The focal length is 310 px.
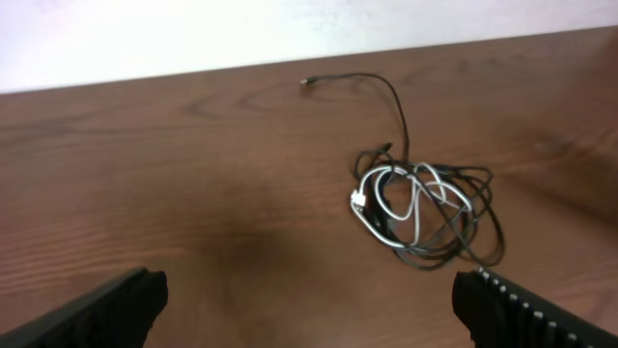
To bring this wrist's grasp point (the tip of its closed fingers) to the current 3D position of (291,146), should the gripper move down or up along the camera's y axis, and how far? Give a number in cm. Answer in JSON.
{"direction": "up", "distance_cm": 7.6}

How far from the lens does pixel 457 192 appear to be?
1.452ft

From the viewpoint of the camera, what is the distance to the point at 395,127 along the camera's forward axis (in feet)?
1.725

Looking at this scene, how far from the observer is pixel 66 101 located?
1.658 ft

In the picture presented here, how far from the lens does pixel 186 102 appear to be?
522 mm

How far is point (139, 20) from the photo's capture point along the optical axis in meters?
0.478

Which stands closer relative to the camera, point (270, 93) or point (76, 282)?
point (76, 282)

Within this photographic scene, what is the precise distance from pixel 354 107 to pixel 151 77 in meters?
0.364

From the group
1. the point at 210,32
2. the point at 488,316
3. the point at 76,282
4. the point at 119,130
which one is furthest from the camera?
the point at 210,32

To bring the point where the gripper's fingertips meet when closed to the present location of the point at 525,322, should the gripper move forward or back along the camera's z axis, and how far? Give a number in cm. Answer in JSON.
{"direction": "back", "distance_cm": 2.9}

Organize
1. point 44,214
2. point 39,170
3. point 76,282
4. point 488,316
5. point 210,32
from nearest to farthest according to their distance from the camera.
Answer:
point 488,316
point 76,282
point 44,214
point 39,170
point 210,32

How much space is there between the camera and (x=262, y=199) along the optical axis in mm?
423

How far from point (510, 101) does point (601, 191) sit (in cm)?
21.1

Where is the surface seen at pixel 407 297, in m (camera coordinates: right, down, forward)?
(0.110, 0.141, 0.360)

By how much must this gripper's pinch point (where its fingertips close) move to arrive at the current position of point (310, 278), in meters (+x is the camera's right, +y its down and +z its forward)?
(0.000, 0.088, 0.269)

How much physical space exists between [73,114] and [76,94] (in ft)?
0.168

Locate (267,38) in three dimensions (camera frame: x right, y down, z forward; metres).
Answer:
(-0.078, -0.245, 0.564)

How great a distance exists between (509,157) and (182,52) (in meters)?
0.572

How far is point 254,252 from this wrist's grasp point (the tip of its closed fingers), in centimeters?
29.7

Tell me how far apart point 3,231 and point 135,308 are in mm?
435

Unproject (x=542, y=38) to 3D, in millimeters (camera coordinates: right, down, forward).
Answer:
(555, -327, 746)

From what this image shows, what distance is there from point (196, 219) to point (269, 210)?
93mm

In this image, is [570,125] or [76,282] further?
[570,125]

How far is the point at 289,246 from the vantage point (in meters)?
0.387

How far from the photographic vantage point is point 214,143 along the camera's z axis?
1.557ft

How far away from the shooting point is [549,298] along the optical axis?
372 millimetres

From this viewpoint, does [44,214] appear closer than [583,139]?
Yes
